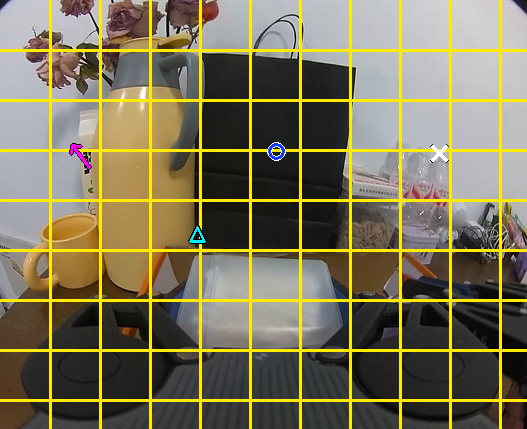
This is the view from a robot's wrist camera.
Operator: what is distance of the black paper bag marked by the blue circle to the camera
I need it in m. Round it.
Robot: 0.38 metres
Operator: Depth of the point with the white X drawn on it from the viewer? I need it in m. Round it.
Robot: 0.45 metres
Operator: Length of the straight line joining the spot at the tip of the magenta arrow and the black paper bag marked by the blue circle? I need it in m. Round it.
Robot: 0.51 metres
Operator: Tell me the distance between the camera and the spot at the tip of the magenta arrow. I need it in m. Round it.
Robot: 0.46 metres
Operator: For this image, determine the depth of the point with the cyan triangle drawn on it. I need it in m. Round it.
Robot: 0.42 metres
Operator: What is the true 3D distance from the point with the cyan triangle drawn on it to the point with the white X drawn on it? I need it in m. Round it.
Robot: 0.56 metres
